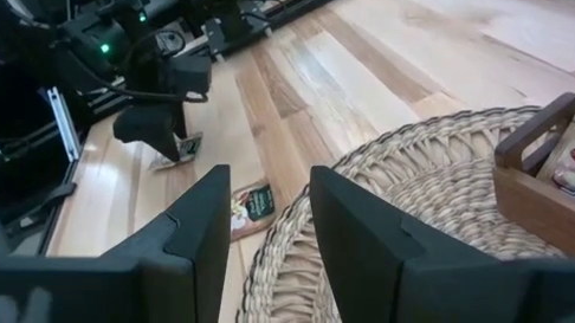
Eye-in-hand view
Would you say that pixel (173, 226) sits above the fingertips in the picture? No.
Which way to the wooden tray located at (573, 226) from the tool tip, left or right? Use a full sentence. To bring the tool in line with the wooden tray located at (573, 226), nudge it right.
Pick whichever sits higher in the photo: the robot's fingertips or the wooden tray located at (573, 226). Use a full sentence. In the photo, the robot's fingertips appear higher than the wooden tray located at (573, 226).
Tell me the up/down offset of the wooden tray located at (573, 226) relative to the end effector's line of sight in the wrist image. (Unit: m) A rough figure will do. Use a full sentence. In tool coordinates, the vertical delta from the gripper's pointing axis to the wooden tray located at (573, 226) is 0.08 m down.
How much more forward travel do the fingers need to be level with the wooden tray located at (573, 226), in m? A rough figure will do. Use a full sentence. Along where the gripper points, the separation between its tips and the wooden tray located at (573, 226) is 0.09 m.
